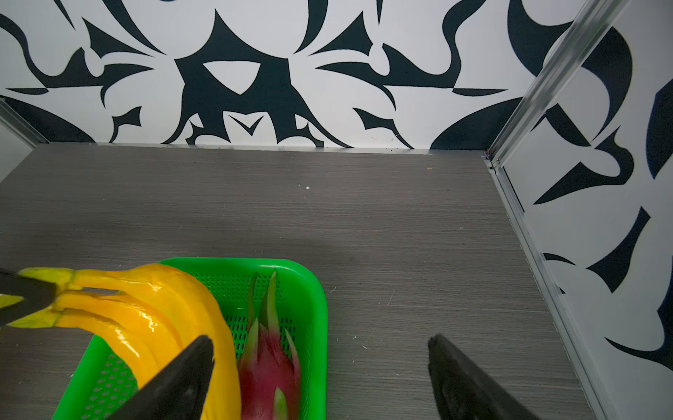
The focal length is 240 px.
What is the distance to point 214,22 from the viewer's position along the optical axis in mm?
417

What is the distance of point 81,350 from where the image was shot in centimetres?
35.1

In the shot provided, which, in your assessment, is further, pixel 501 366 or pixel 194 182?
pixel 194 182

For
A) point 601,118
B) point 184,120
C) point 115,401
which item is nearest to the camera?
point 115,401

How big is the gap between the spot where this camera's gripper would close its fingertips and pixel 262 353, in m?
0.204

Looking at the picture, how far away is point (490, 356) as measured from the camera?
330 millimetres

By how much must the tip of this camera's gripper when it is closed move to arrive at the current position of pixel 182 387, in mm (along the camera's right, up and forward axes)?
(-42, -1, -21)

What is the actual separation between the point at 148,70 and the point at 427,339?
700 millimetres

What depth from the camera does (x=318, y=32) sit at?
419 mm

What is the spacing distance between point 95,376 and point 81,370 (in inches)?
0.59

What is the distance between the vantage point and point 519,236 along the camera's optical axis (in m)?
0.434

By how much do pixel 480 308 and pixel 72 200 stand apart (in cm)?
81.4

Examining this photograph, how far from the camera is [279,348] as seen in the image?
0.898 feet

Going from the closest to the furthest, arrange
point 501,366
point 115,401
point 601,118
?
point 115,401, point 501,366, point 601,118

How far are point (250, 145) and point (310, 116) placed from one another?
18.0 cm

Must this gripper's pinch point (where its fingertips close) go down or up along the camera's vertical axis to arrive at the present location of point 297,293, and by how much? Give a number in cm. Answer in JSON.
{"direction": "down", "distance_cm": 5.3}

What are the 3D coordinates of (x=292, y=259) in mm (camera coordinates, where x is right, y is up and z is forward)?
(-51, -80, 419)

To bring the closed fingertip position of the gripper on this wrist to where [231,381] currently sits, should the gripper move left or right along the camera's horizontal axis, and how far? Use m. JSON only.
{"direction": "left", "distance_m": 0.067}

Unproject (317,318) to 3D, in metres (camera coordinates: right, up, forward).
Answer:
(-0.004, -0.116, 0.274)

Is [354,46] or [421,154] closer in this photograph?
[354,46]

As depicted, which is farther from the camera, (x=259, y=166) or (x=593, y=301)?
(x=259, y=166)

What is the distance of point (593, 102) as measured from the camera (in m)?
0.372

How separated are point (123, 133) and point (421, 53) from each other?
0.730 meters

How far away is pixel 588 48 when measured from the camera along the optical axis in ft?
1.240

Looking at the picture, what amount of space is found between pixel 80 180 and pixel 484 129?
36.62 inches

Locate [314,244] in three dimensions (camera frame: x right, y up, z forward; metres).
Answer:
(-0.013, -0.055, 0.434)

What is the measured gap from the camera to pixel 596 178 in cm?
36.4
